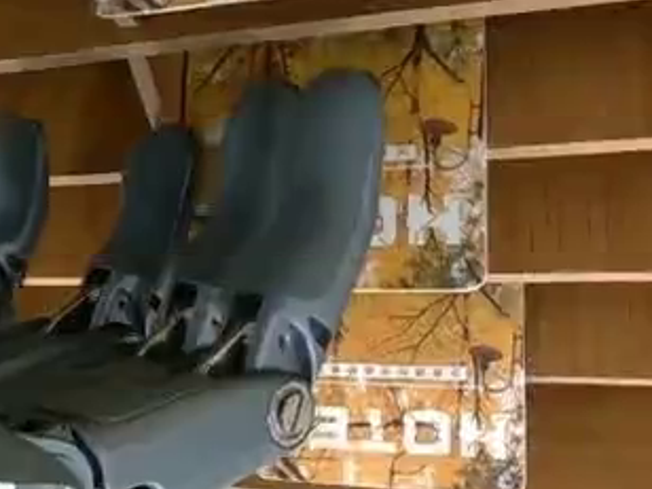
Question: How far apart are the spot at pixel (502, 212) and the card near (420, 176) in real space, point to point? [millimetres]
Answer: Approximately 27 millimetres.

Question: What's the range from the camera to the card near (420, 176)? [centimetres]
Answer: Approximately 15.2 centimetres.

